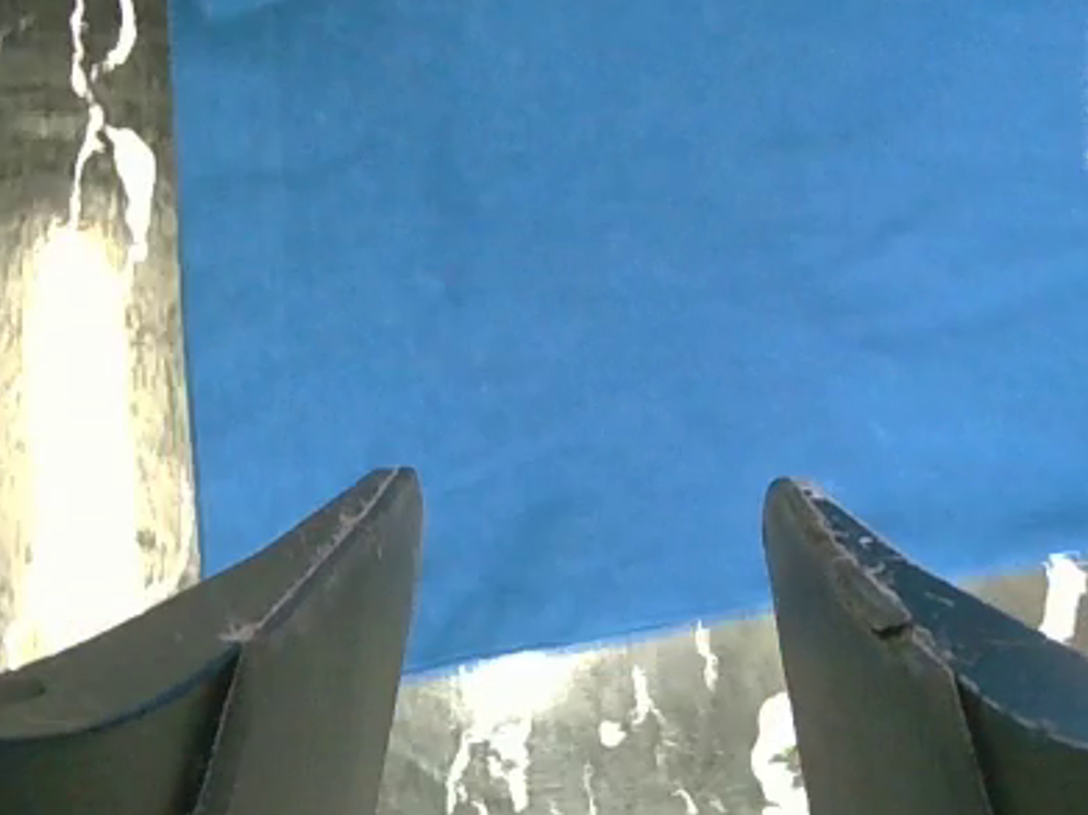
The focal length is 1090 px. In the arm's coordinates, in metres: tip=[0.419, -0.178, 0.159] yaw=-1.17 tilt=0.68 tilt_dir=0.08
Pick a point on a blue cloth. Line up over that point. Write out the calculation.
Blue cloth: at (635, 45)
Spot straight below the gripper: (457, 312)
Offset right in the image ~ 0.048 m
Offset up in the image ~ 0.071 m
Image right, in the arm's axes = (cos(yaw), sin(yaw)) = (cos(-1.17), sin(-1.17)) = (0.390, -0.921)
Image up, in the arm's axes = (-sin(yaw), cos(yaw)) = (0.921, 0.390)
Move = offset right * image right + offset up * image up = 0.048 * (0.390, -0.921) + 0.071 * (0.921, 0.390) = (0.084, -0.017) m
New position = tip + move = (0.419, -0.178) + (0.084, -0.017) = (0.503, -0.195) m
Distance to move = sqrt(0.084**2 + (-0.017)**2) = 0.086 m
Lined up to begin with (within 0.02 m)? 0.086 >= 0.02, so no
